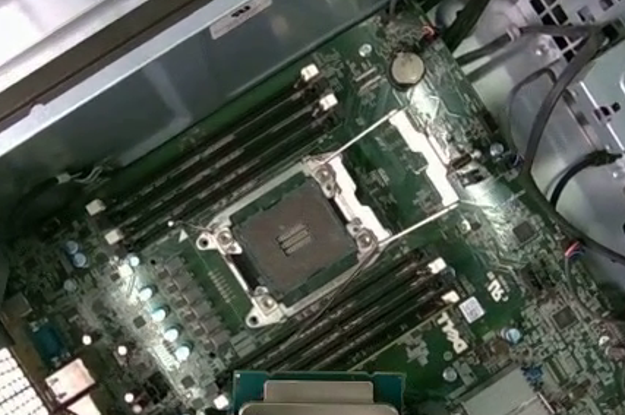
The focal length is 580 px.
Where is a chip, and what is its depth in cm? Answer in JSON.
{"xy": [294, 238], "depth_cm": 35.0}
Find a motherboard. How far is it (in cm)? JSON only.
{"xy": [343, 222], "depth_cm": 35.0}
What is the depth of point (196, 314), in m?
0.347
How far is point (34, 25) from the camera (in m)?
0.374
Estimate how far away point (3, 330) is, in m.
0.317
